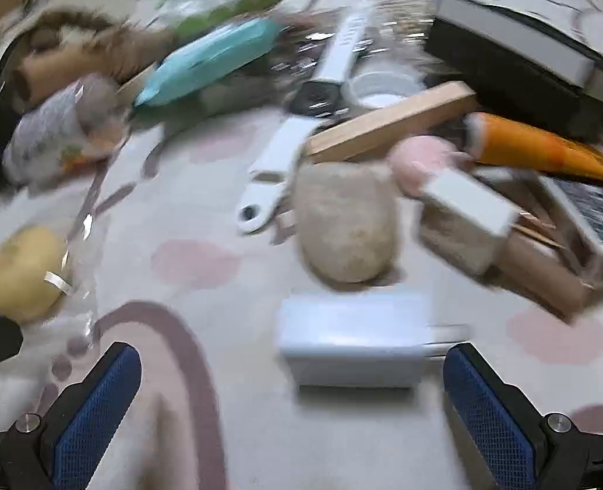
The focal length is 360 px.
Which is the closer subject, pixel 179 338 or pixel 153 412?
pixel 153 412

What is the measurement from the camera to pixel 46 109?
208mm

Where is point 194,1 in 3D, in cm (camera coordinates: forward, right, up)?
(25.2, -9.3, 21.3)

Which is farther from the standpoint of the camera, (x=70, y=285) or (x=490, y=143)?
(x=70, y=285)

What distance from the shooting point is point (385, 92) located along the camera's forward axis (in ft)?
0.695

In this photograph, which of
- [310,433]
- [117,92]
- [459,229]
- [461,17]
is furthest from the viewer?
[117,92]

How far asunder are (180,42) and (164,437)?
316 mm

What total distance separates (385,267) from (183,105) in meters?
0.221

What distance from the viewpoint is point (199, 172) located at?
0.696 ft

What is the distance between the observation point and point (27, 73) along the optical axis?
192 mm

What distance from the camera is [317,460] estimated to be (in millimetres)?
108

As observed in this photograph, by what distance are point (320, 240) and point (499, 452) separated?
0.106 m

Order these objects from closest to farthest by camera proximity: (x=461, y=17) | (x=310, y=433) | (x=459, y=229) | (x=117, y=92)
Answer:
(x=310, y=433)
(x=459, y=229)
(x=461, y=17)
(x=117, y=92)

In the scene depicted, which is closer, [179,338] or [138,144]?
[179,338]

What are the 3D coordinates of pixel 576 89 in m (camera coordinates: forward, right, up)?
(0.125, 0.135, 0.076)

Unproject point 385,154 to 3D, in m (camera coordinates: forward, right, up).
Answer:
(0.188, 0.046, 0.049)

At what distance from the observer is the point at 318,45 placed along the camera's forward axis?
250 millimetres

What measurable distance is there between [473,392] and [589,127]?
168mm

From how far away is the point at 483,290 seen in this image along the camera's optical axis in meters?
0.139

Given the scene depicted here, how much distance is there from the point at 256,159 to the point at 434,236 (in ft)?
0.377

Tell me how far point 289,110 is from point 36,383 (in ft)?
0.724

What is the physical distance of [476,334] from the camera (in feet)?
0.418

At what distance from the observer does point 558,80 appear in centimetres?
13.2
